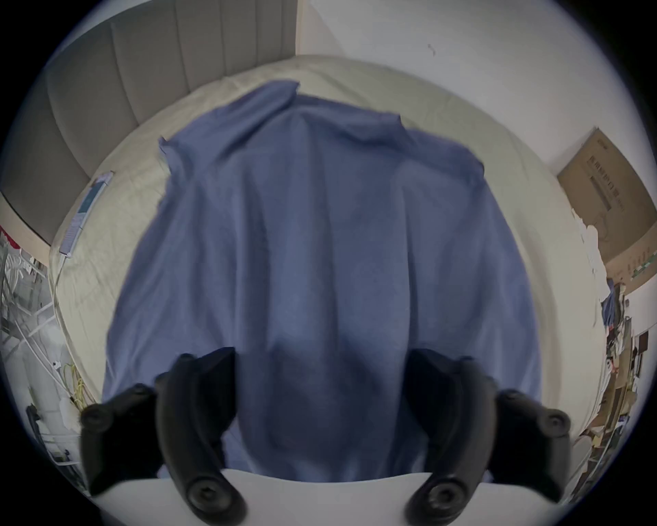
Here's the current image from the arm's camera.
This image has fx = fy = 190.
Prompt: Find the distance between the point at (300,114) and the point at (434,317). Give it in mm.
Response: 281 millimetres.

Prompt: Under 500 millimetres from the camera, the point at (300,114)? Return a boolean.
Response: True

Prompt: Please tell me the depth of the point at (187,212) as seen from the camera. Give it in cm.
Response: 17 centimetres.

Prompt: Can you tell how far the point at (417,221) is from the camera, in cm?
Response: 17 centimetres.

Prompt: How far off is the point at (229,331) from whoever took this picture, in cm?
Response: 14 centimetres.

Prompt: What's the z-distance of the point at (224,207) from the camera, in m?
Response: 0.17 metres.

